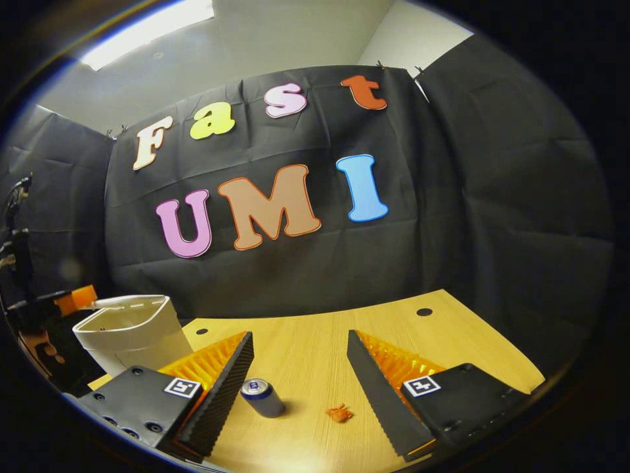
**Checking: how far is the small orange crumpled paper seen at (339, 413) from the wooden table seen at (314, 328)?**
15.7in.

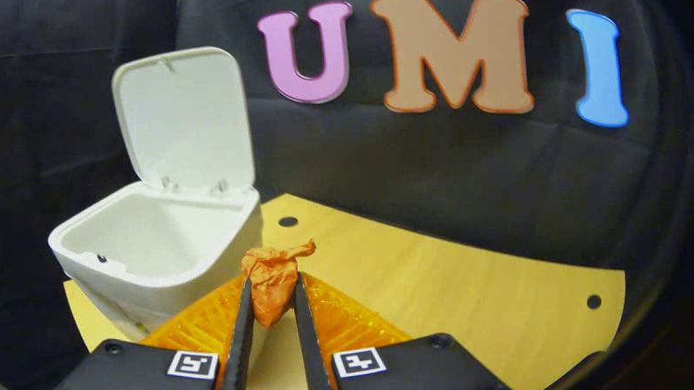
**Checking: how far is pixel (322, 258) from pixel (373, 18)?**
24.3in.

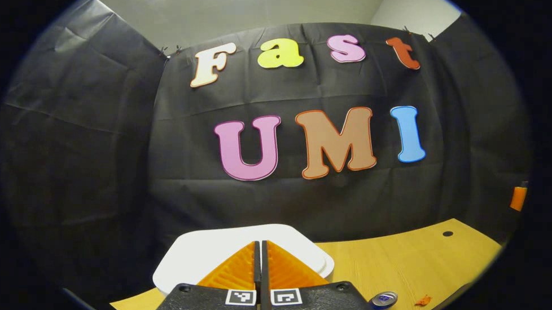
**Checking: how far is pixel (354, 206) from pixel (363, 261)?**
11.4in.

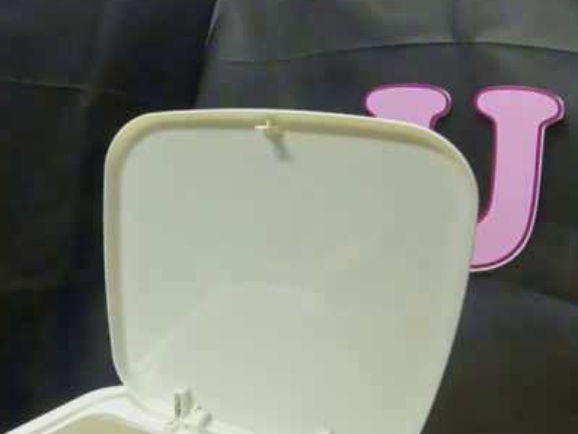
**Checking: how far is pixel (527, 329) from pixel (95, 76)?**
33.6in.

